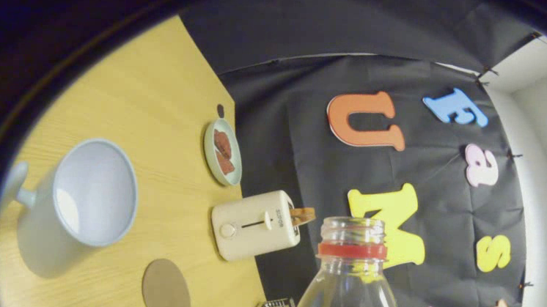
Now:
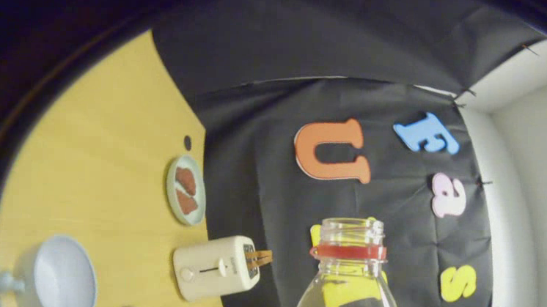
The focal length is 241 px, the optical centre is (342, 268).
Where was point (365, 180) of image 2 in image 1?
[400, 148]
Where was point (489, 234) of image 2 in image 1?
[521, 205]
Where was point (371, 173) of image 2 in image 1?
[405, 141]
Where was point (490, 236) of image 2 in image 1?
[523, 207]
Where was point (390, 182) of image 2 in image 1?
[424, 150]
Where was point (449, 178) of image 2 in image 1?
[481, 149]
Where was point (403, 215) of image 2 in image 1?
[438, 183]
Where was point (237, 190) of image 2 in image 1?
[271, 156]
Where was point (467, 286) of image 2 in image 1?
[502, 257]
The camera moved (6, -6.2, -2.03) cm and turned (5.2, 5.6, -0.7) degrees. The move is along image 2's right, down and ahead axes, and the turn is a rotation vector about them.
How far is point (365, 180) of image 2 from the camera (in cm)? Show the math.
In image 1: (400, 148)
Lens distortion: too large to triangulate
Estimated depth ≈ 91.6 cm
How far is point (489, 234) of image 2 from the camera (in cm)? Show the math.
In image 1: (521, 205)
Lens distortion: too large to triangulate
Estimated depth ≈ 120.5 cm
